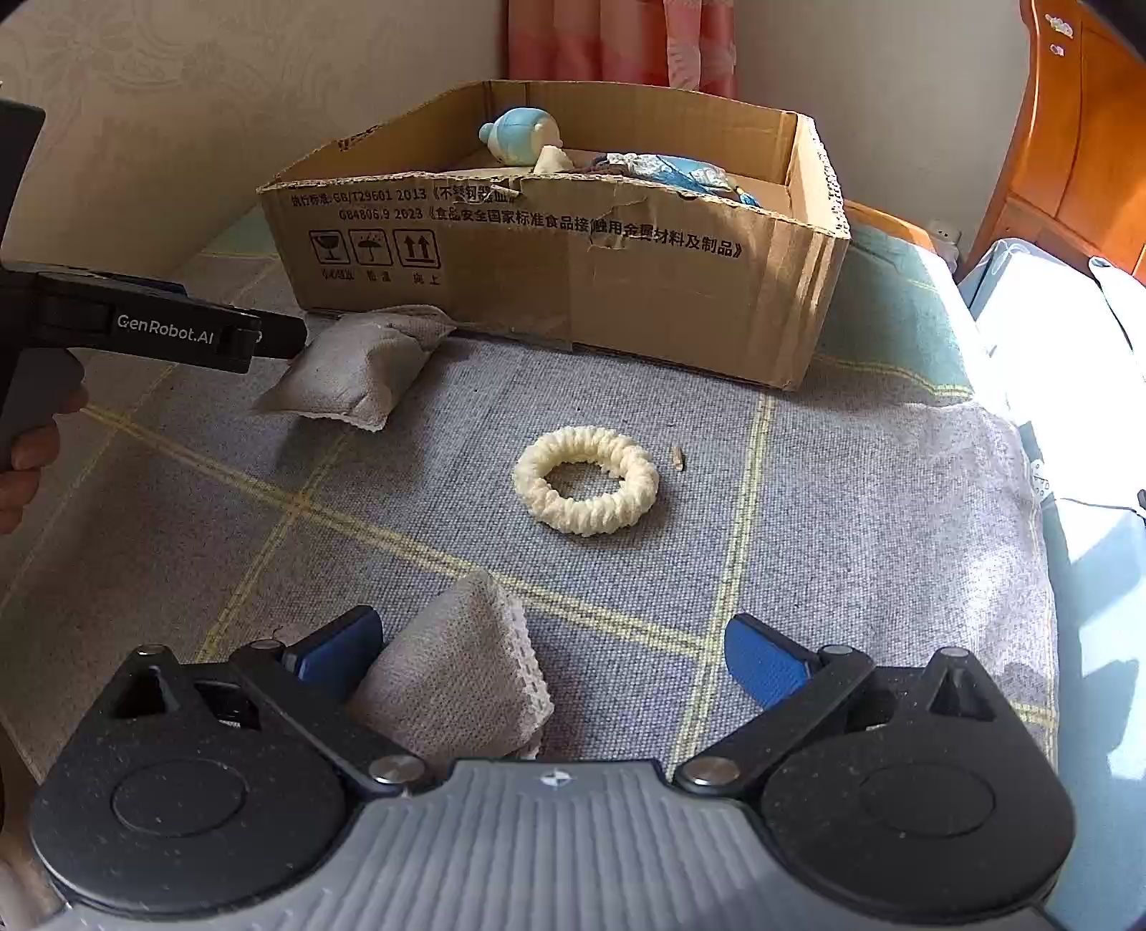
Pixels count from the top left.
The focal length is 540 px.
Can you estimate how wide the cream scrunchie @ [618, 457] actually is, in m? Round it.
0.05 m

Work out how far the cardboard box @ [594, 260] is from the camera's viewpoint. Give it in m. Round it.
0.18 m

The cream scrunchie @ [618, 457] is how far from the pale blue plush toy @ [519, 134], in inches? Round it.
10 in

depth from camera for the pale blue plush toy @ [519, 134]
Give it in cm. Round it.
29 cm

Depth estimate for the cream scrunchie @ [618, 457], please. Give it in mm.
179 mm

